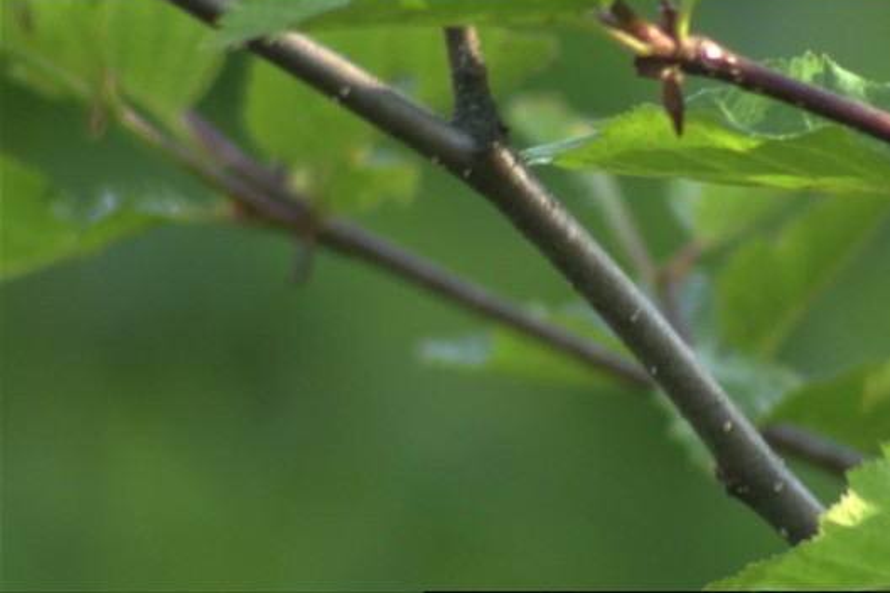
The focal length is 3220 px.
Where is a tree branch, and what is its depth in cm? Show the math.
Pixel: (425, 275)
Opposite edges: (122, 118), (850, 467)
Apparent size = √((850 − 122)² + (467 − 118)²) = 807 px
Physical size ≈ 16.3 cm
Depth = focal length × physical size / apparent size = 3220 × 16.3 / 807 = 65.0 cm
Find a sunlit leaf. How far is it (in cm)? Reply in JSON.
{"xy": [761, 140], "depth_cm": 40.7}
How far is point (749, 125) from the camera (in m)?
0.419
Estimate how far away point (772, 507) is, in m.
0.480
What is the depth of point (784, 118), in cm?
42.1
